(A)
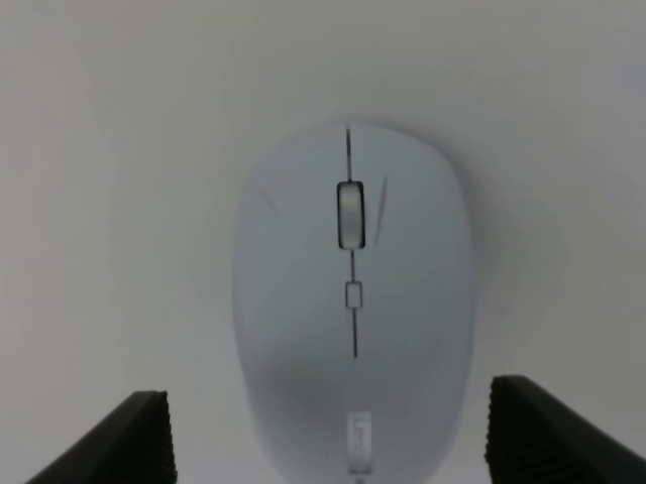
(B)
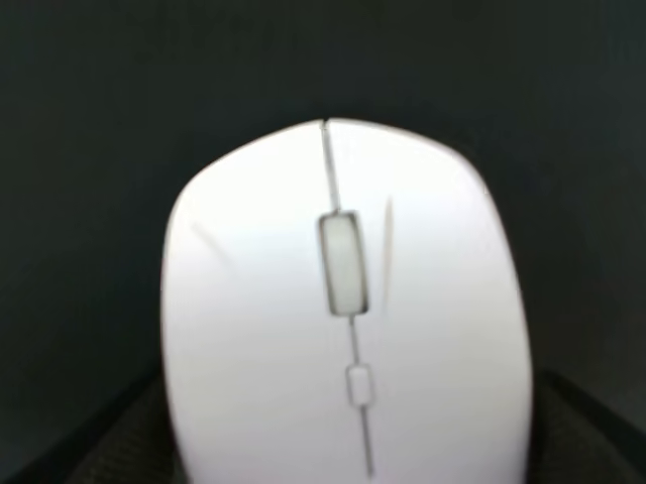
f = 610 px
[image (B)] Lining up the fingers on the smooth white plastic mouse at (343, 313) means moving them 0.1 centimetres left and 3.1 centimetres up.
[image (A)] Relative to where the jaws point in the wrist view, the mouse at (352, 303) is 1.0 centimetres up.
